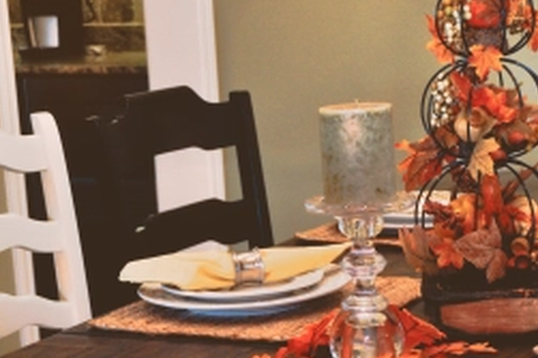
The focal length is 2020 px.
**Question:** As seen in the photo, which lies farther from the camera: point (384, 194) or point (166, 288)?
**Answer:** point (166, 288)

**Question:** From the camera, how far is the pillar candle seen at (356, 153)? In m, please.
**Answer:** 1.94

**Question:** Say the depth of point (153, 284). In m, please.
**Answer:** 2.49

**Question:** Can you tell how far point (172, 331) is from the camera? In m, please.
**Answer:** 2.32

